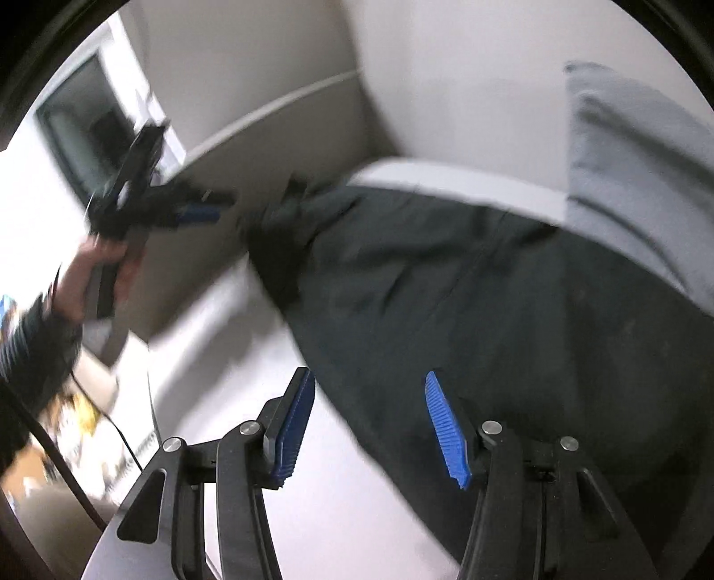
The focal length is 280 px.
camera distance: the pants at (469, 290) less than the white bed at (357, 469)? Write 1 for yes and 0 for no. 0
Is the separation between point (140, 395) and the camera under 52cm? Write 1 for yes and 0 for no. 1
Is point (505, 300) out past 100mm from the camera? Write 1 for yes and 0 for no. 1
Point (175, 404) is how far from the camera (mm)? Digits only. 280
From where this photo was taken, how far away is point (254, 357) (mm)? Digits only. 280
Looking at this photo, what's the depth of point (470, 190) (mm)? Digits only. 370
